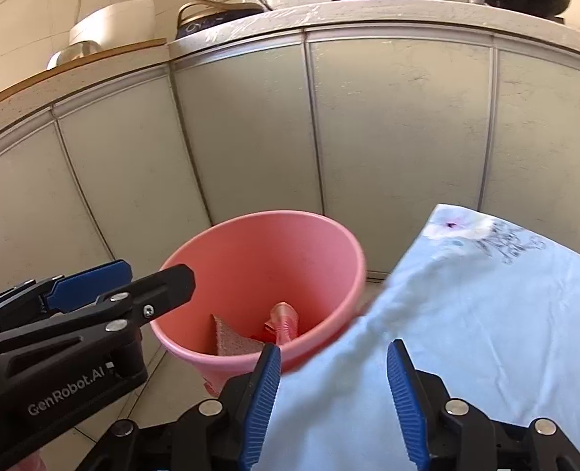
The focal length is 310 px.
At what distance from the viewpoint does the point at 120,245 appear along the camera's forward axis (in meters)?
0.651

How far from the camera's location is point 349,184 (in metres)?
0.744

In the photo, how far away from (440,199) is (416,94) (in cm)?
25.9

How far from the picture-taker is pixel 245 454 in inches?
2.48

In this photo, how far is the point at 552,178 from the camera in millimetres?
514

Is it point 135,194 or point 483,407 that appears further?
point 135,194

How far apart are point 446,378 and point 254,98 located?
70.7 cm

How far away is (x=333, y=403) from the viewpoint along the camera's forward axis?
0.593 ft

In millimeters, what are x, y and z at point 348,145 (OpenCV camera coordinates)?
(131, -211, 688)

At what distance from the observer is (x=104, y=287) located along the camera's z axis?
15.5 centimetres

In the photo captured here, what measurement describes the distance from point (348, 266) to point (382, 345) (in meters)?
0.113

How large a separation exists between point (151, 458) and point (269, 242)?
1.136 ft

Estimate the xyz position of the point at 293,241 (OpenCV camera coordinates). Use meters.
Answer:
(0.004, 0.008, 0.395)

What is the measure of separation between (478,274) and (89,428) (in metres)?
0.820

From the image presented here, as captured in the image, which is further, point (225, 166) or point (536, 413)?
point (225, 166)

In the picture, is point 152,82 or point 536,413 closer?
point 536,413

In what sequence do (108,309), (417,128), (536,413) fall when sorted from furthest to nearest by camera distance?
(417,128) → (536,413) → (108,309)

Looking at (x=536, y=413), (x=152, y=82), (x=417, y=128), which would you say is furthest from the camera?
(x=152, y=82)

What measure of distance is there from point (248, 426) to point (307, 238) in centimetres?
31.7

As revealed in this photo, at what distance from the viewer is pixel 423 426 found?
0.063 meters

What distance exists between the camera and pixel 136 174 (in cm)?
68.1

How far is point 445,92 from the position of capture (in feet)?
1.756

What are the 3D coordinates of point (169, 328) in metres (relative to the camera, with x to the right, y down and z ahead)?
(-0.126, 0.091, 0.290)
